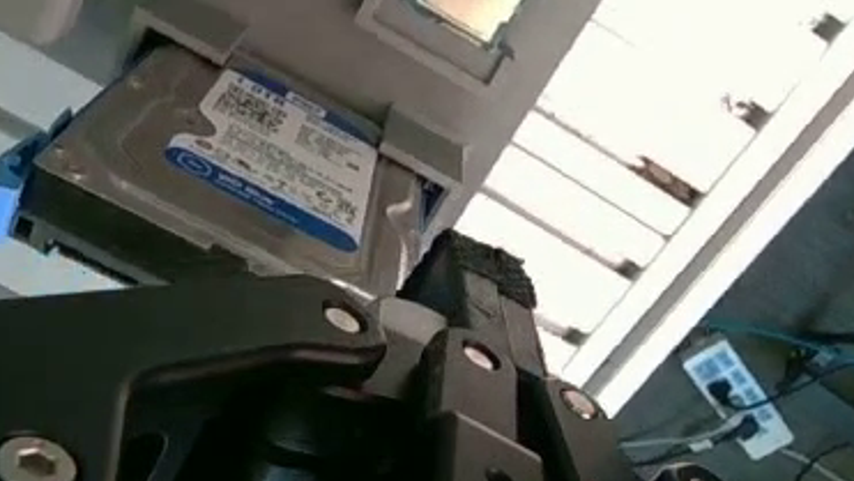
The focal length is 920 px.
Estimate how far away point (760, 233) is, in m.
0.380
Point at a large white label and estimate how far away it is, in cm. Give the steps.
Location: (284, 155)
Edges: (203, 112), (369, 197)
Size in the image = sqrt((369 - 203)^2 + (197 - 112)^2) = 186 px
Physical size: about 5.7 cm
Depth = focal length * physical size / size in the image = 920 * 5.7 / 186 = 28.2 cm
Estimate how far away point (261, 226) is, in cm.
24.1
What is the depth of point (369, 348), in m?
0.114
